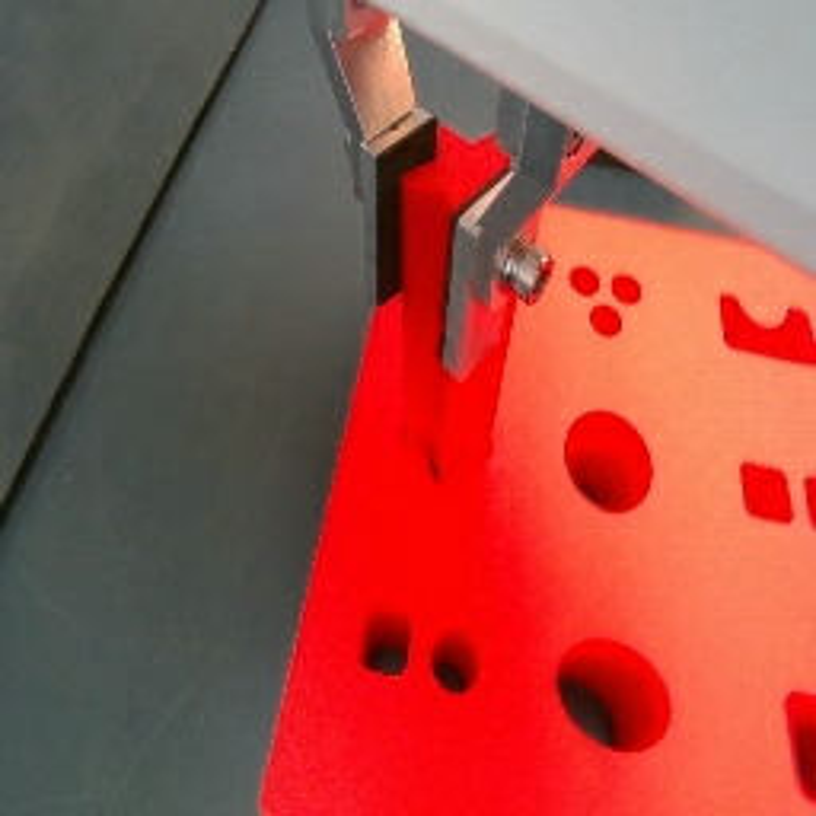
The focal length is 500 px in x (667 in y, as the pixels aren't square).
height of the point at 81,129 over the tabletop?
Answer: About 4.6 cm.
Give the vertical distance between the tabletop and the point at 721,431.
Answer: About 4.9 cm.
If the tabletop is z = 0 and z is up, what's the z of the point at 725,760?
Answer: About 4.9 cm.
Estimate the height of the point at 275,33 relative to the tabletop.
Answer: About 0.0 cm.
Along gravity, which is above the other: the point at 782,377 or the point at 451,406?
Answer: The point at 451,406.
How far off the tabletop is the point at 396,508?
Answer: About 4.9 cm.
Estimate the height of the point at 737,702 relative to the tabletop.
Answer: About 4.9 cm.
